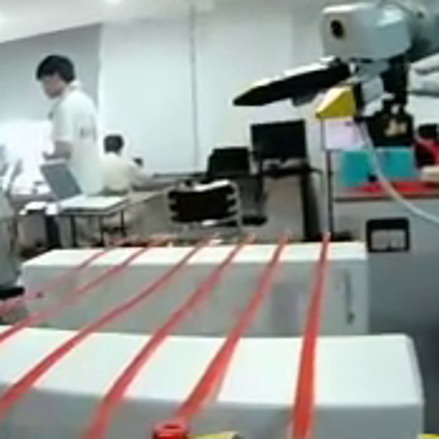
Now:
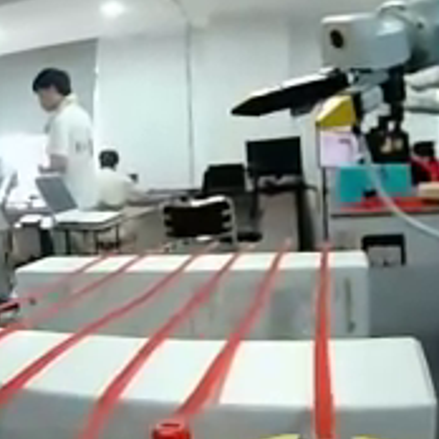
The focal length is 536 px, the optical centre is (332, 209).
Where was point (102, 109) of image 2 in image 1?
[106, 94]
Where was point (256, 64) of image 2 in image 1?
[260, 47]
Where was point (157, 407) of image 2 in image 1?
[160, 405]
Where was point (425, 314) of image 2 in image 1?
[426, 302]
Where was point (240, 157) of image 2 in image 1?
[245, 141]
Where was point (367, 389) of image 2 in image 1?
[356, 387]
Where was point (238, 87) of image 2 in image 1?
[242, 72]
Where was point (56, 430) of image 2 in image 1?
[64, 427]
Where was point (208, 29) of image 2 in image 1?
[212, 12]
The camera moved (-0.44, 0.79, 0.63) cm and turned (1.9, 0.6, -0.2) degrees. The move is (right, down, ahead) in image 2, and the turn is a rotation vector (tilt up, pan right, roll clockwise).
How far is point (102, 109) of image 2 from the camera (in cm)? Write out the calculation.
Match in image 1: (106, 94)
Lens distortion: too large to triangulate
Depth ≈ 534.3 cm
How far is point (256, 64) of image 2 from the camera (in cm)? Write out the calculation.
Match in image 1: (260, 47)
Lens distortion: too large to triangulate
Depth ≈ 525.0 cm
